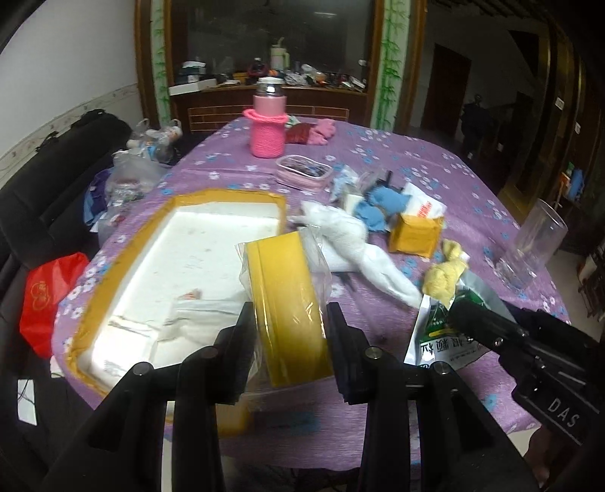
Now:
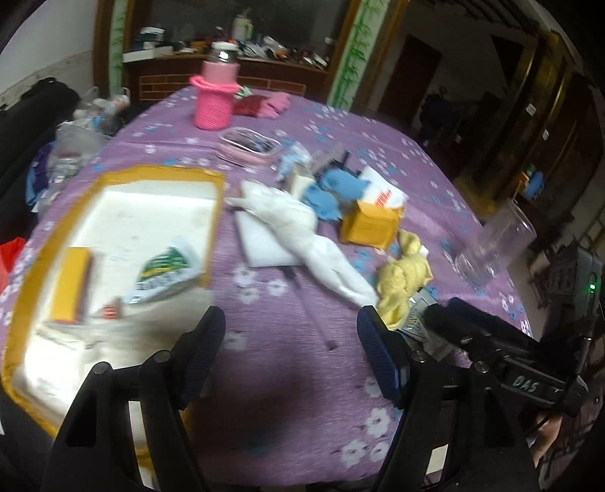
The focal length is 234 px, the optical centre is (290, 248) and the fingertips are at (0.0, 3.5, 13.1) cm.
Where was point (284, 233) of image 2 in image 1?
[340, 243]
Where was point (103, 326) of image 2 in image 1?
[176, 318]
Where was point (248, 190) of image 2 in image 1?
[307, 208]
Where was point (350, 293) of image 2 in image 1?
[397, 293]
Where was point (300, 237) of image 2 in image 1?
[354, 245]
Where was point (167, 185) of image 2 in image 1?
[235, 206]
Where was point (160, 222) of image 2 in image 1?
[230, 237]
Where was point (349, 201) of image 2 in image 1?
[395, 214]
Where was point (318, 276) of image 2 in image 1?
[369, 279]
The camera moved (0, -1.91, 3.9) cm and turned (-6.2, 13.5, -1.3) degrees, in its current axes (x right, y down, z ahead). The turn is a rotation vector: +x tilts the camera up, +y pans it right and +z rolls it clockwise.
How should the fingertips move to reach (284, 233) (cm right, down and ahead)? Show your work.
Same point in image 1: (340, 243)
Lens distortion: small
With the camera's turn undone = (340, 243) rotated by (6.2, -13.5, 1.3) degrees = (285, 218)
Disparity in y = 218 − 233 = -15 px
Pixels from centre = 218 − 248 = -30 px
Depth = (focal length × move down − pixels from centre × move ahead) / disparity = (234 × (-1.91) − (-30) × 3.9) / (-15) = (-446.94 − (-117)) / (-15) = -329.94 / (-15) = 22.0 cm
Right of the camera = (x − centre x) × depth / focal length = (284 − 290) × 22.0 / 234 = -0.6 cm
Down from the camera = (y − centre y) × depth / focal length = (233 − 248) × 22.0 / 234 = -1.4 cm
Offset = (right, down, depth) − fingertips = (-0.6, -1.4, 22.0) − (0.0, 3.5, 13.1) = (-0.6, -4.9, 8.9) cm
Between the fingers? no
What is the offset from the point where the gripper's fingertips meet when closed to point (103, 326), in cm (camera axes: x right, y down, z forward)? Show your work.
Same point in image 1: (176, 318)
Lens distortion: too large to triangulate
Estimated depth ≈ 11.2 cm
Right of the camera ≈ -12.5 cm
Down from the camera ≈ 5.2 cm
Offset = (right, down, depth) − fingertips = (-12.5, 5.2, 11.2) − (0.0, 3.5, 13.1) = (-12.5, 1.7, -1.9) cm
Between the fingers? no
